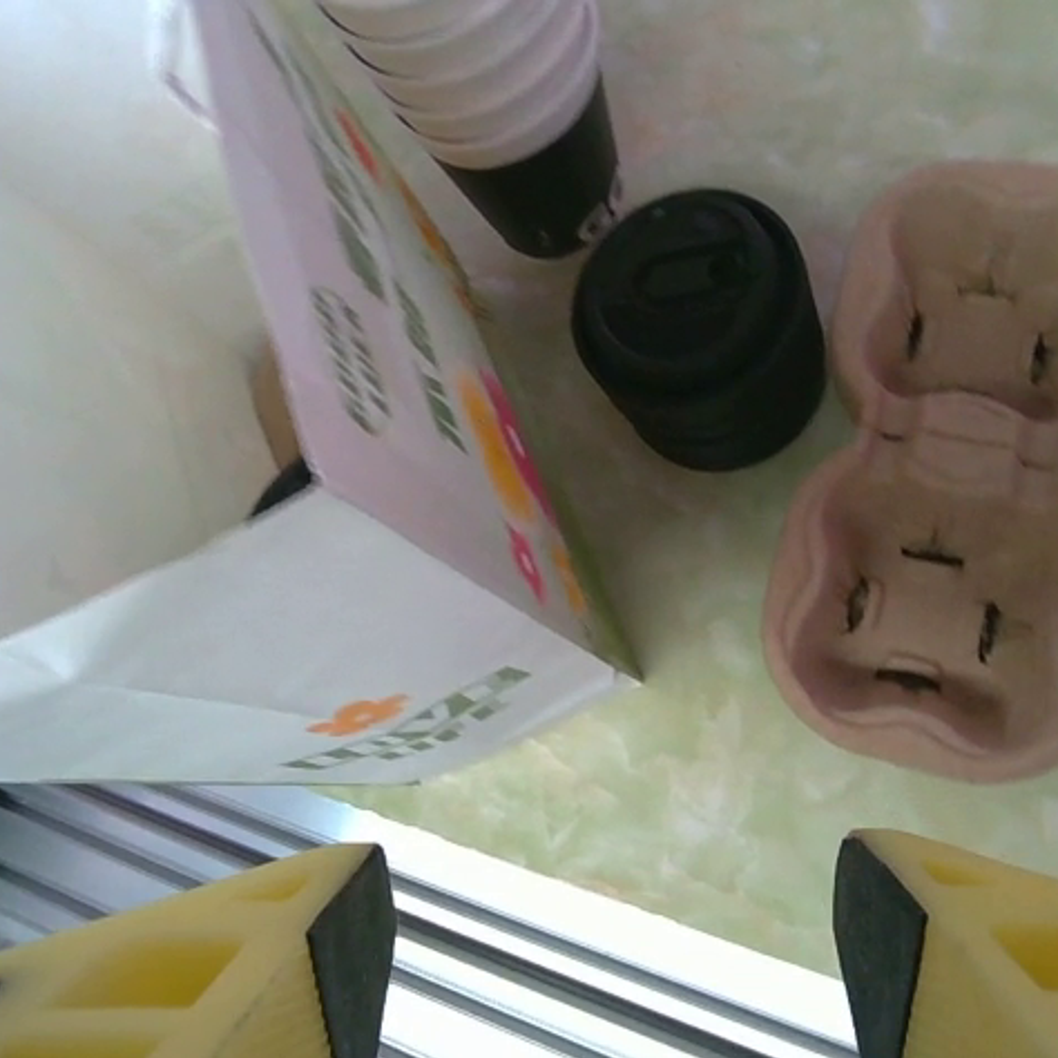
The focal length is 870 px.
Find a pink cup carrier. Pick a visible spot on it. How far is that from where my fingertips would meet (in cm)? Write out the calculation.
Where the fingertips would meet: pixel (614, 877), depth ≈ 9.3 cm
Pink cup carrier: pixel (972, 469), depth ≈ 28.5 cm
Forward = object depth − fingertip depth = 28.5 − 9.3 = 19.2 cm
Right of the fingertips ≈ 12.1 cm
Down from the fingertips ≈ -5.9 cm
Straight-line distance = √(forward² + right² + down²) = √(19.2² + 12.1² + (-5.9)²) = 23.4 cm
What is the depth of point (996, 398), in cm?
32.8
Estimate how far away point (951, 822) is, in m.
0.322
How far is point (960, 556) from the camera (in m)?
0.315
